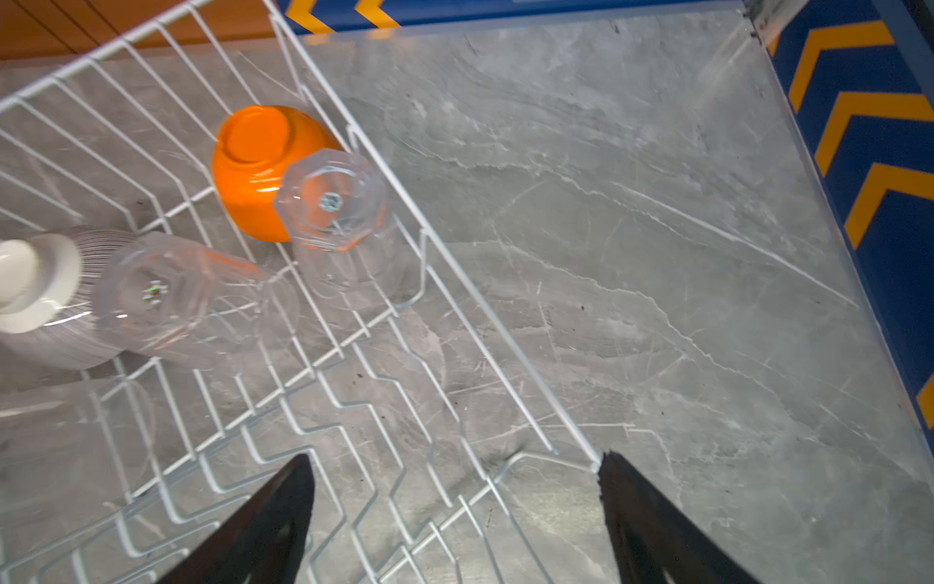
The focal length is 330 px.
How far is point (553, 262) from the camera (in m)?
0.30
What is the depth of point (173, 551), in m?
0.25
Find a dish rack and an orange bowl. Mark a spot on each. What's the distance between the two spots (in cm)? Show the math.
Dish rack: at (410, 396), depth ≈ 27.6 cm
Orange bowl: at (267, 136), depth ≈ 25.5 cm
Gap in the image plane ≈ 22.4 cm
Depth gap = 27.6 - 25.5 = 2.1 cm
Distance = √(gap in the image plane² + depth gap²) = √(22.4² + 2.1²) = 22.5 cm
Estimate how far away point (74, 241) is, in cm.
24.6
